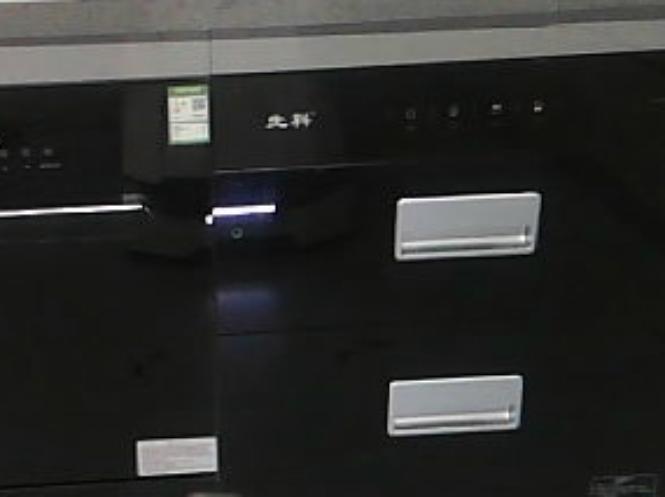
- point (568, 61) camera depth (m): 1.31
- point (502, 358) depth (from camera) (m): 1.44
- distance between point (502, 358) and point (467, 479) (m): 0.17
